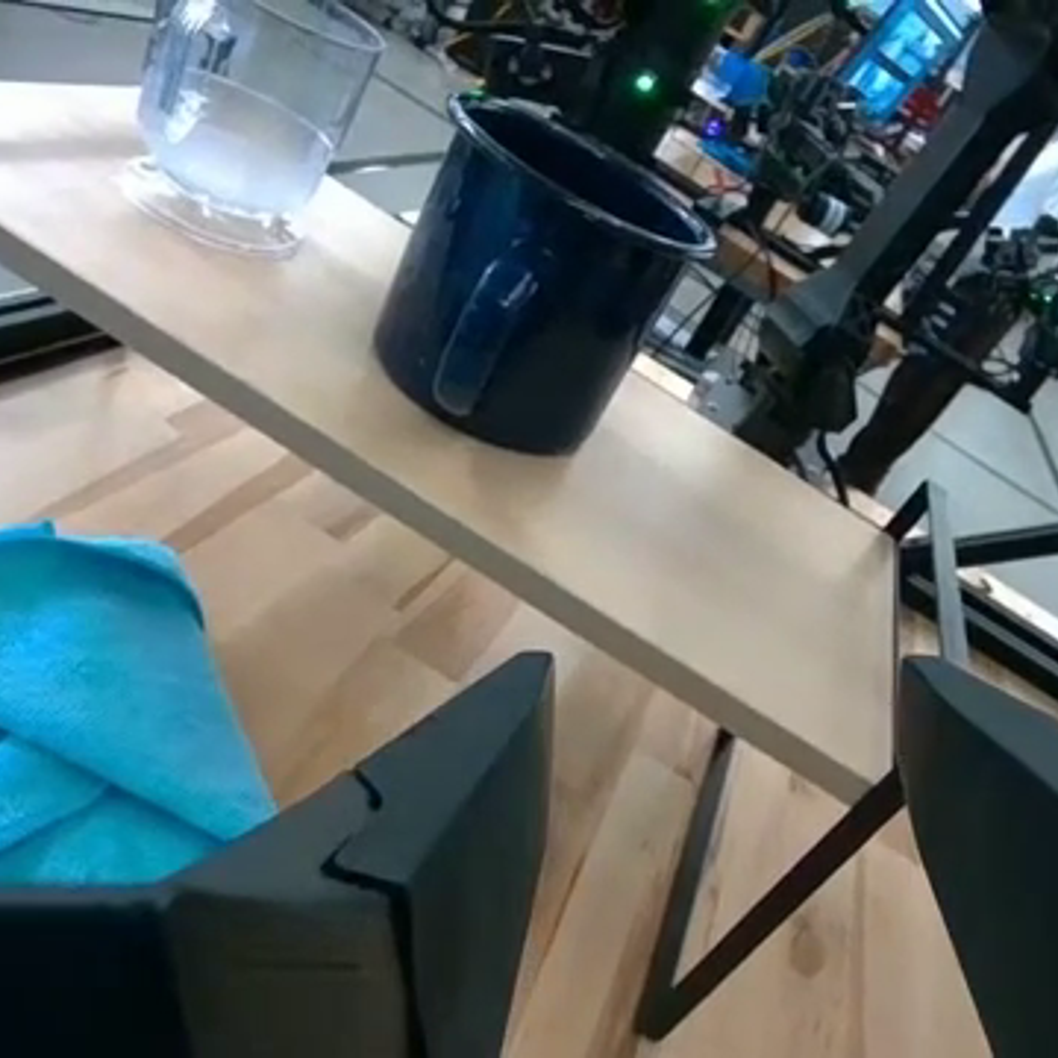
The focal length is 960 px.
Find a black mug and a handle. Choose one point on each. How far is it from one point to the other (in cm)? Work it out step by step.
Black mug: pixel (553, 239), depth ≈ 28.5 cm
Handle: pixel (504, 292), depth ≈ 28.9 cm
Difference in the image plane ≈ 2.1 cm
Depth difference = 28.9 − 28.5 = 0.4 cm
Distance = √(difference in the image plane² + depth difference²) = √(2.1² + 0.4²) = 2.1 cm
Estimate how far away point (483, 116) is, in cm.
32.4
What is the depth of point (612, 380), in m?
0.34
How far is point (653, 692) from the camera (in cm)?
51.4
